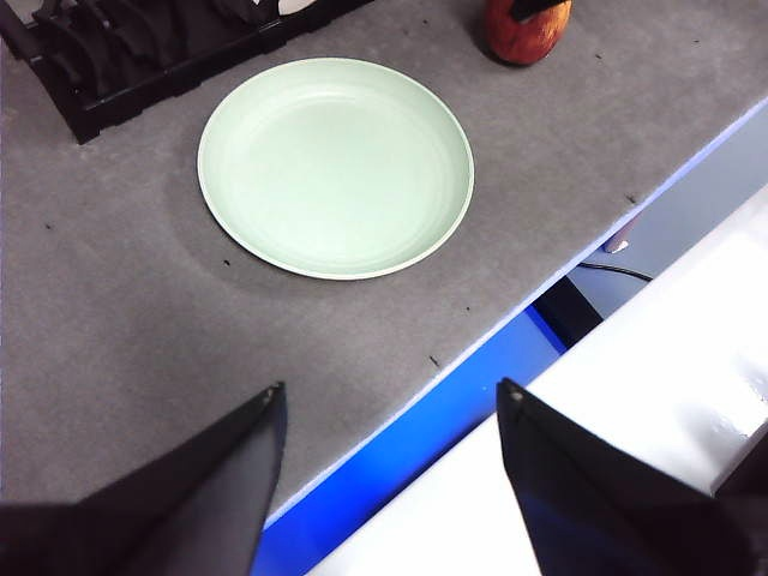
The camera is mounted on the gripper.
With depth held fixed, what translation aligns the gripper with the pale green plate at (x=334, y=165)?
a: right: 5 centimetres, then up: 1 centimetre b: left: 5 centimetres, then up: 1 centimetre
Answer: b
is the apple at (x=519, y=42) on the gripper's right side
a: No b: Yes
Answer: b
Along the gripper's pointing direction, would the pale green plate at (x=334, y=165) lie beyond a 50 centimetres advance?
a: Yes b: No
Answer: b
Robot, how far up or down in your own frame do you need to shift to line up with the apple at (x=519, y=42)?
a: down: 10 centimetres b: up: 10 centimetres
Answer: b
